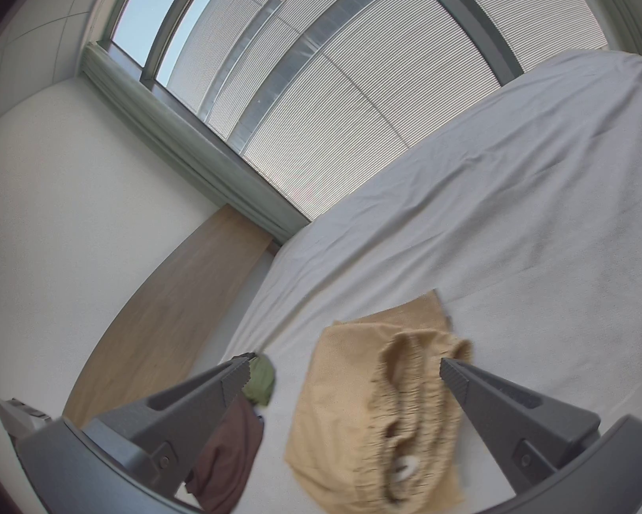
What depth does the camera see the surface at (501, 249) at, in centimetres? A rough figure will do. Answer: 20 centimetres or so.
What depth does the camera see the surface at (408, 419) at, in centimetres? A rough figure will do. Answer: 13 centimetres or so.
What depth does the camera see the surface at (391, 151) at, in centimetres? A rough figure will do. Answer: 96 centimetres or so.
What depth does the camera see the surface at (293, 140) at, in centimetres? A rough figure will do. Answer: 106 centimetres or so.
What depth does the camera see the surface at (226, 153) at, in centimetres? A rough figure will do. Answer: 111 centimetres or so.
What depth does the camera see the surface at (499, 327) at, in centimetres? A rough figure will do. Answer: 15 centimetres or so.
